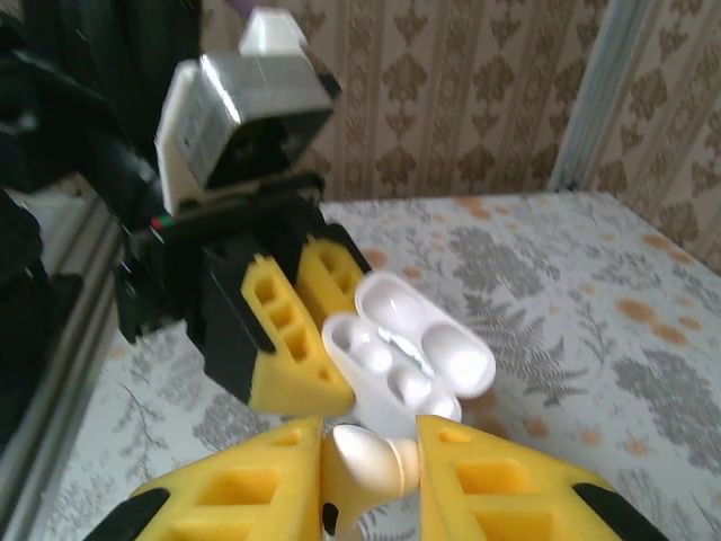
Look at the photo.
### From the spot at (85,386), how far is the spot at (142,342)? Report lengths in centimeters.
About 5.9 cm.

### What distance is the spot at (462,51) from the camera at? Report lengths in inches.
About 25.2 in.

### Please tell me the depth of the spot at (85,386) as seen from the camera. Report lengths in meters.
About 0.375 m.

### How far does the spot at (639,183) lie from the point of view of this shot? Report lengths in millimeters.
About 667 mm.

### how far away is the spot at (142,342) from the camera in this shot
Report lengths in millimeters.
About 414 mm.

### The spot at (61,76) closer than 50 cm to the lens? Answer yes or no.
Yes.

